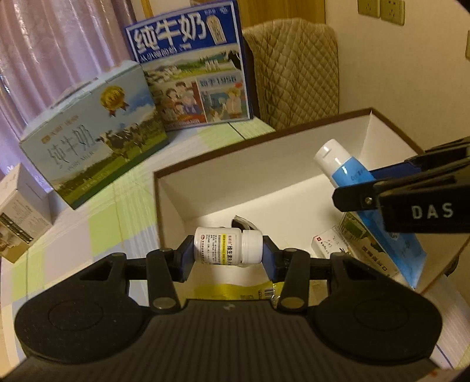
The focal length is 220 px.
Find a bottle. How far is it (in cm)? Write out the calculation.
Location: (222, 246)
Opposite edges: (227, 265), (228, 228)
Apparent span = √((228 - 227)² + (265 - 228)²) = 37 px
Physical span ≈ 2.5 cm
Depth = focal length × physical span / apparent span = 220 × 2.5 / 37 = 14.9 cm
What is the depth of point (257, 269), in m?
0.28
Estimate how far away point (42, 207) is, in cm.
37.0
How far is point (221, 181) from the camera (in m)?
0.30
